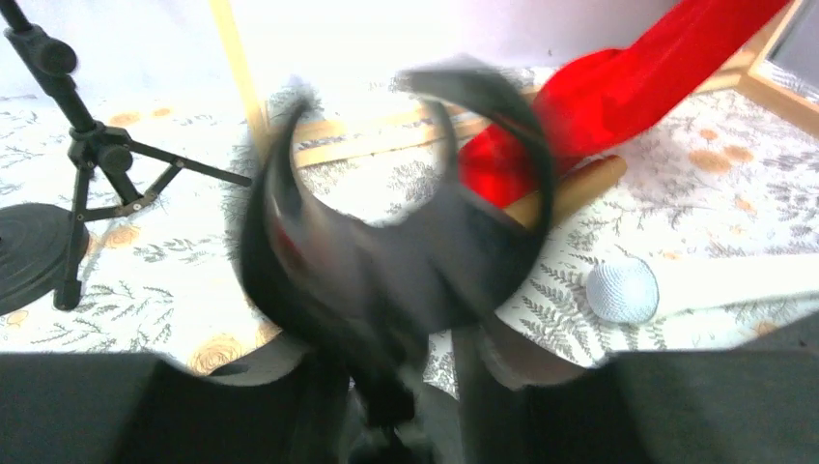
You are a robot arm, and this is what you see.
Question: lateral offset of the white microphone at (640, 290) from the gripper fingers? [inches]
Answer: right: 5.9 inches

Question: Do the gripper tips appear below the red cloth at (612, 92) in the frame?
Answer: yes

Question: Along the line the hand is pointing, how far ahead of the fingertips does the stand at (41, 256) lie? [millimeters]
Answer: 109 millimeters

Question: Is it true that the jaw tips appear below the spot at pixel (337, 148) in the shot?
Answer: yes

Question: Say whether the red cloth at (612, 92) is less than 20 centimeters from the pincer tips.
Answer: no

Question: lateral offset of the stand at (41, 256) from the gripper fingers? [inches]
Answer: left: 11.1 inches

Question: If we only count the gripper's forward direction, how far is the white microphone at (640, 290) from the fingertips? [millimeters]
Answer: 62 millimeters

